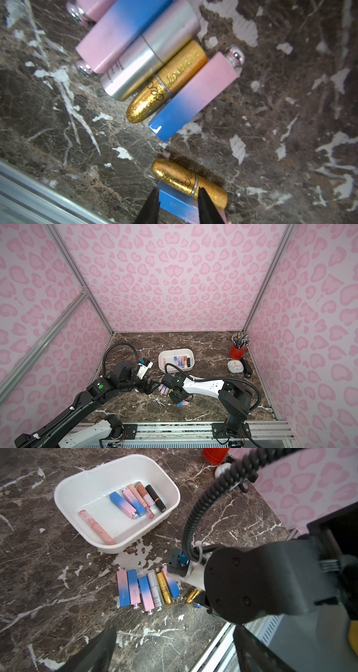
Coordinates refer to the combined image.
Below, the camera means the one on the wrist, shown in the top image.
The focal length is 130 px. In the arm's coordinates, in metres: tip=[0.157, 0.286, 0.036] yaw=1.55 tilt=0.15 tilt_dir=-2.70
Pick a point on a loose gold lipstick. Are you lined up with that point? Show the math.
Loose gold lipstick: at (180, 178)
Where the gripper would land: (179, 167)
Offset right in the picture ≈ 0.001 m
Offset up in the picture ≈ -0.007 m
Picture right, in the arm's axes = (cos(yaw), sin(yaw)) = (cos(1.55), sin(1.55)) = (0.021, 1.000)
Picture up, in the arm's axes = (-sin(yaw), cos(yaw)) = (-1.000, 0.021)
Move = offset right × picture right + offset up × picture up = 0.001 × (0.021, 1.000) + (-0.007) × (-1.000, 0.021) = (0.007, 0.001) m
New position = tip + move = (0.157, 0.286) + (0.007, 0.001) = (0.164, 0.287) m
Distance to move = √(0.007² + 0.001²) = 0.007 m
Lined up (within 0.02 m)? 0.007 < 0.02, so yes
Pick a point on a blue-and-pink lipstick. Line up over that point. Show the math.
Blue-and-pink lipstick: at (174, 205)
Where the gripper would land: (179, 167)
Offset right in the picture ≈ -0.003 m
Offset up in the picture ≈ -0.032 m
Picture right, in the arm's axes = (cos(yaw), sin(yaw)) = (cos(1.55), sin(1.55)) = (0.021, 1.000)
Picture up, in the arm's axes = (-sin(yaw), cos(yaw)) = (-1.000, 0.021)
Move = offset right × picture right + offset up × picture up = -0.003 × (0.021, 1.000) + (-0.032) × (-1.000, 0.021) = (0.032, -0.004) m
New position = tip + move = (0.157, 0.286) + (0.032, -0.004) = (0.189, 0.282) m
Distance to move = √(0.032² + (-0.004)²) = 0.032 m
Lined up before moving (within 0.02 m)? 0.032 ≥ 0.02, so no
